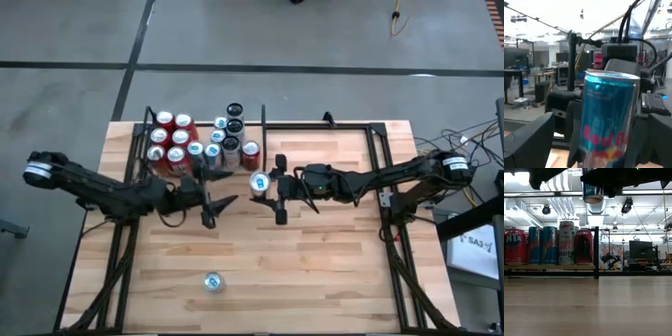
fingertips → the held can seen at [608, 124]: 3 centimeters
